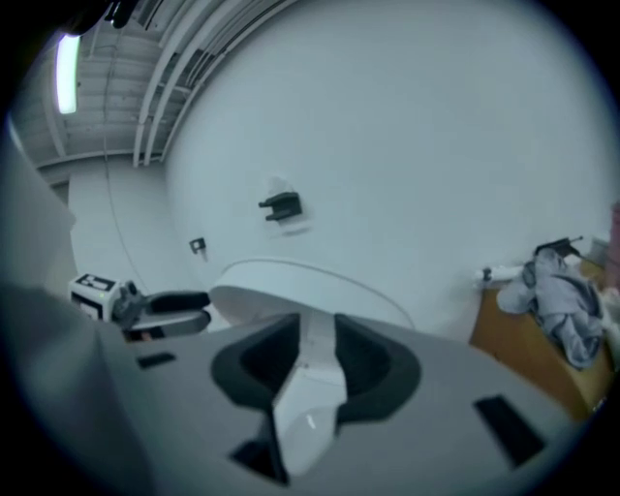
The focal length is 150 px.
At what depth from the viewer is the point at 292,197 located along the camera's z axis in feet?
1.964

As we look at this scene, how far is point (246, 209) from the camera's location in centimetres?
81.9

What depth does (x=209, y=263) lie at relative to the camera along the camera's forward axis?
1.276 m

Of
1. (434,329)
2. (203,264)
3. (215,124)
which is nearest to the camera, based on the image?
(434,329)

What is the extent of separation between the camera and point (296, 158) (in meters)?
0.593

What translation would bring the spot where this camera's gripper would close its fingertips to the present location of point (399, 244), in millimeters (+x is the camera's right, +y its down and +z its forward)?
(326, -51, 390)

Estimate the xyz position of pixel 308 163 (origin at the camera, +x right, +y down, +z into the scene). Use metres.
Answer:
(-0.022, -0.345, 0.576)

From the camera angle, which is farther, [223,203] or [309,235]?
[223,203]

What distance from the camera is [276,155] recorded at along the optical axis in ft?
2.082

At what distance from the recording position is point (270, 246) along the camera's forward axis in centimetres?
79.9

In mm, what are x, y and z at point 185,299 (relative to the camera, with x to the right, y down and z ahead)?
(-200, 87, 176)

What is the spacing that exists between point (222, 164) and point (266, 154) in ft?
1.452

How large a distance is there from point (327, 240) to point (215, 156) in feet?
3.391

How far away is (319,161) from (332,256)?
408 mm

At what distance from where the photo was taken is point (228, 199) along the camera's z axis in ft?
2.909

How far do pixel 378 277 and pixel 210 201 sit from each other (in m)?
1.273

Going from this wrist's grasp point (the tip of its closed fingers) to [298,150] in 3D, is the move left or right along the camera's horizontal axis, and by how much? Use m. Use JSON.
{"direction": "left", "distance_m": 0.059}

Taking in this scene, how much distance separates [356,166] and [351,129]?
150 mm

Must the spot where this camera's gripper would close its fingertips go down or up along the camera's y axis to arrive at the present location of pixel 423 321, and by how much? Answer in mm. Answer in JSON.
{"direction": "down", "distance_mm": 289}

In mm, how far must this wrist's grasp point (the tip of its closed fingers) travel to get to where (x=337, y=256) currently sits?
532

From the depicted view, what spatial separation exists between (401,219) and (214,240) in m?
1.326

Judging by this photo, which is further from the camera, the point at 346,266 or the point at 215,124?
the point at 215,124

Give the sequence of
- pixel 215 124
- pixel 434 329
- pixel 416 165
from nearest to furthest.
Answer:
1. pixel 416 165
2. pixel 434 329
3. pixel 215 124

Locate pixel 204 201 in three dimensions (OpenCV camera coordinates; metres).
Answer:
(-0.932, -0.360, 1.055)

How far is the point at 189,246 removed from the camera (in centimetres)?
150.5

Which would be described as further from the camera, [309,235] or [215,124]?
[215,124]

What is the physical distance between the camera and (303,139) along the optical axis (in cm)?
55.5
